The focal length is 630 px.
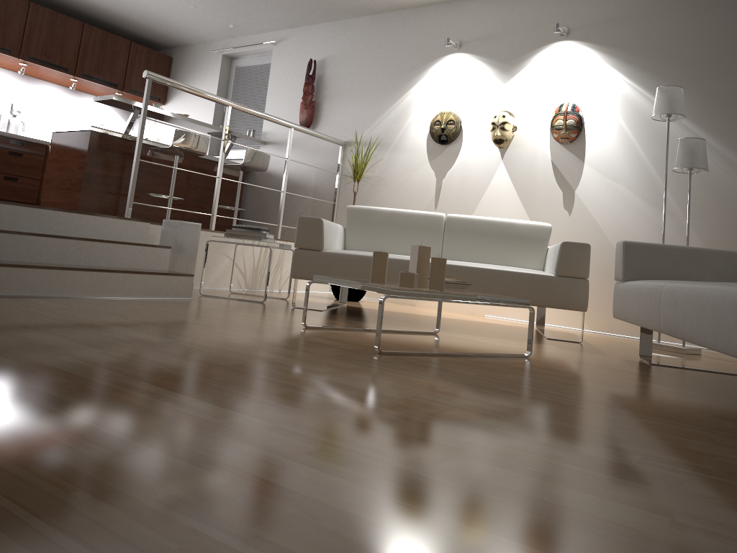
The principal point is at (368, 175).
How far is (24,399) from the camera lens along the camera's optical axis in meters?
1.24

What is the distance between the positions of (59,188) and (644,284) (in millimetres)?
4865

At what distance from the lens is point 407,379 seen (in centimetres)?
191

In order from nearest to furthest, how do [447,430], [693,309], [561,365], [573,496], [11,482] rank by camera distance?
[11,482] → [573,496] → [447,430] → [693,309] → [561,365]

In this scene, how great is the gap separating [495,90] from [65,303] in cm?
379

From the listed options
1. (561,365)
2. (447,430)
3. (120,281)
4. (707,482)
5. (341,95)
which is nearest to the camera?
(707,482)

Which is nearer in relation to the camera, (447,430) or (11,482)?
(11,482)

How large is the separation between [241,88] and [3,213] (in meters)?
4.33

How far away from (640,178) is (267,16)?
410 cm

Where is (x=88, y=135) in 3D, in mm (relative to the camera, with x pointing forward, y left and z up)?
(5445, 2422, 344)

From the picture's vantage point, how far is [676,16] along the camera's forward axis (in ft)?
15.4

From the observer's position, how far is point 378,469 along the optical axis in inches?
41.3

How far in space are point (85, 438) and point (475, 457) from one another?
0.69 meters

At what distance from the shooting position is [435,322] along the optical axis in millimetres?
4000

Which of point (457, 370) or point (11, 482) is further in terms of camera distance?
point (457, 370)

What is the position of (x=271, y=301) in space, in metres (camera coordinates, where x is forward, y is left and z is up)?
(4.33, 0.67, -0.86)

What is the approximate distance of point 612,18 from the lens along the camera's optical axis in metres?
4.96

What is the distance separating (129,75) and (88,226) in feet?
14.1

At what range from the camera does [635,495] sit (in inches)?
41.6

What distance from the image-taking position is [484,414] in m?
1.54

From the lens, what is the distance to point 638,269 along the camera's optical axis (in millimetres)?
3064

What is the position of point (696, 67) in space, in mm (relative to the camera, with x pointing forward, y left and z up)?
(4553, -2368, 782)

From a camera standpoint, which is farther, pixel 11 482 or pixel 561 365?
pixel 561 365
